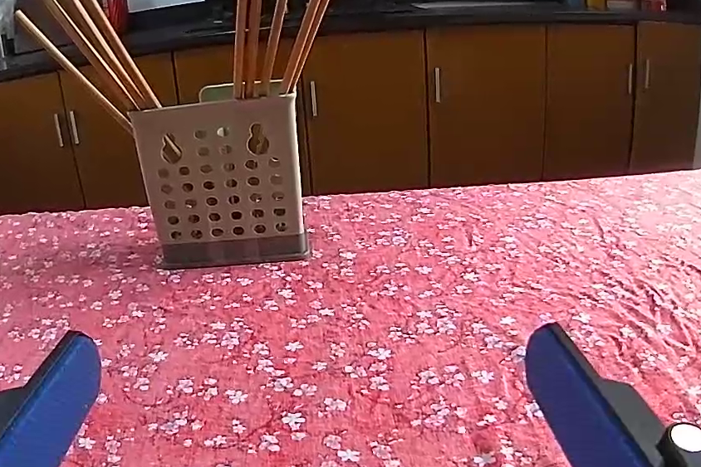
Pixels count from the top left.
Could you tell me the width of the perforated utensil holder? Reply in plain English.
Around 0.127 metres across.

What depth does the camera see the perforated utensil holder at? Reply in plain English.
About 0.402 metres from the camera.

